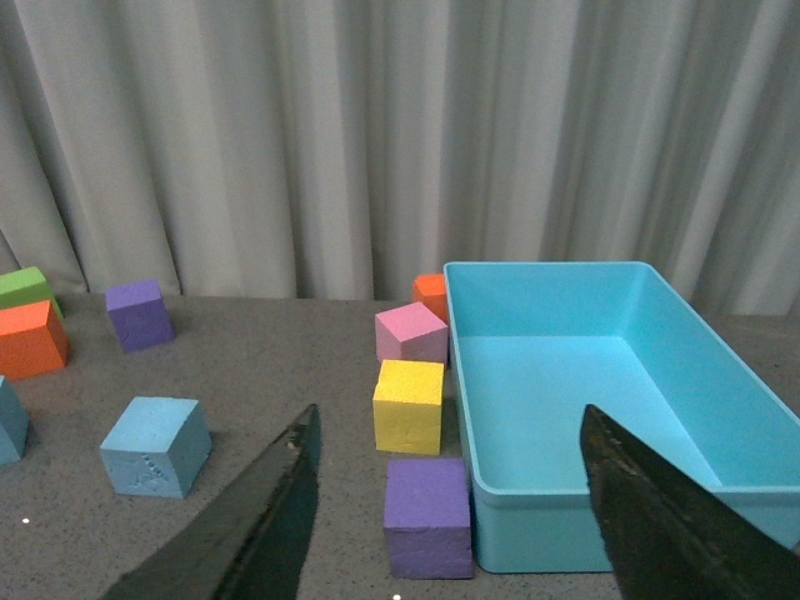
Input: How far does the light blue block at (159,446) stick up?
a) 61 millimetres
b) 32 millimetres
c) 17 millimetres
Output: a
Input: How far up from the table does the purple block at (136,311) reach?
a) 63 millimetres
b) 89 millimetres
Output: a
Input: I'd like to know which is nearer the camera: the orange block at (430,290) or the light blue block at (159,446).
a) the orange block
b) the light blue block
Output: b
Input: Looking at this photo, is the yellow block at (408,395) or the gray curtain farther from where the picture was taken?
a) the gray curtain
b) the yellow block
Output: a
